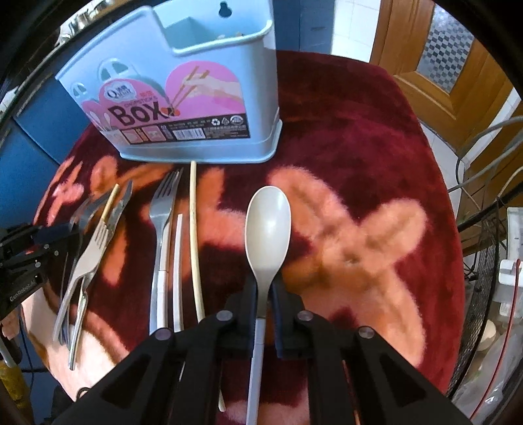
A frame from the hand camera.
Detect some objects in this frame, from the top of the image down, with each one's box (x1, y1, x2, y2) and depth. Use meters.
- metal fork: [149, 170, 181, 334]; 0.141 m
- wooden chopstick: [100, 183, 120, 222]; 0.145 m
- white plastic stick: [172, 214, 183, 332]; 0.114 m

